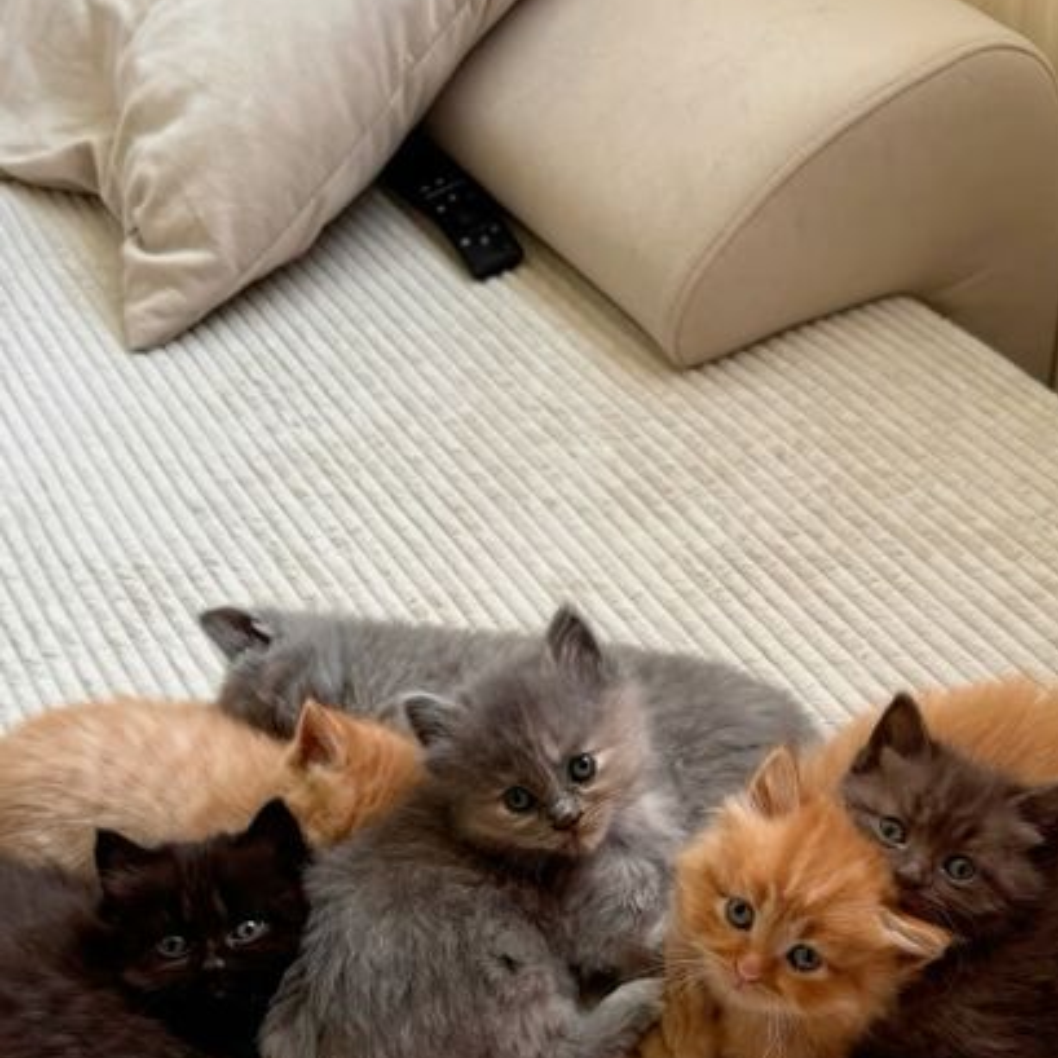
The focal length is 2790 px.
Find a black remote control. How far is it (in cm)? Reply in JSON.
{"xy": [453, 205], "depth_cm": 144.3}
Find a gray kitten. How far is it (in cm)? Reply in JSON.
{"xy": [448, 663], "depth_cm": 111.4}
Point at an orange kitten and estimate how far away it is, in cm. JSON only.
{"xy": [782, 937], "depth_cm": 95.7}
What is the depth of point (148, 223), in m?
1.368
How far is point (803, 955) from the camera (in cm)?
96.0
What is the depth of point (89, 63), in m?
1.468
